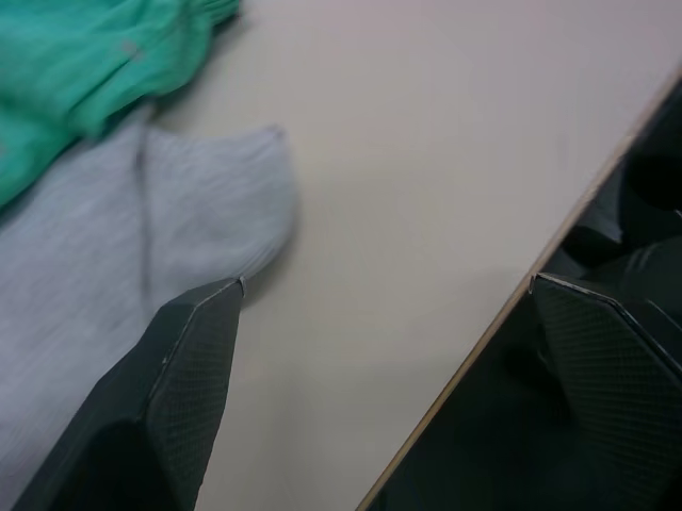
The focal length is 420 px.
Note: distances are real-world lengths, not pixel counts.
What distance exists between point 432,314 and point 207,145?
0.306 ft

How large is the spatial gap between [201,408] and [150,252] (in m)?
0.077

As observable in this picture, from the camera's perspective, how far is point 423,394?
0.377 ft

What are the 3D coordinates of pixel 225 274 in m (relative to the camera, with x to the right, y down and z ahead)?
(-0.034, 0.006, 0.125)

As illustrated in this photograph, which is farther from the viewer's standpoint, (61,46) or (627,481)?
(61,46)

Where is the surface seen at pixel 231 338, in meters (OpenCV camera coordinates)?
(-0.023, 0.019, 0.093)

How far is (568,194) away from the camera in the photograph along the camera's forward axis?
0.129 m

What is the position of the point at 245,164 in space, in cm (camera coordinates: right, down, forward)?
(-3.1, -3.0, 13.9)

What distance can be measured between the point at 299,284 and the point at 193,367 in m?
0.071

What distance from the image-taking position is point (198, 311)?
0.074m

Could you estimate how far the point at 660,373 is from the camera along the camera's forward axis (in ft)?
0.201

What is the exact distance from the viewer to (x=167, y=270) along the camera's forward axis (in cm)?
12.9

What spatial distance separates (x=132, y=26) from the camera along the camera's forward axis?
181mm

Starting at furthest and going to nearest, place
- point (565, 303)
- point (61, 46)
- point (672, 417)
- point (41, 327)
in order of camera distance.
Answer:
1. point (61, 46)
2. point (41, 327)
3. point (565, 303)
4. point (672, 417)

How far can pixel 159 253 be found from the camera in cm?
13.3

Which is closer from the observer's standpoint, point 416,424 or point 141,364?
point 141,364

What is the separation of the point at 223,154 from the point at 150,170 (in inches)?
1.08

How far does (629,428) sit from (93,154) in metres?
0.170

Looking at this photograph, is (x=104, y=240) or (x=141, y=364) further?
(x=104, y=240)

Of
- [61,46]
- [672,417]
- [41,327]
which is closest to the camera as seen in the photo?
[672,417]

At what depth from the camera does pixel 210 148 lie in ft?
0.462

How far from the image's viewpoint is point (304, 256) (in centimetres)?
14.2

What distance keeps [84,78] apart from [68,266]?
0.082 metres
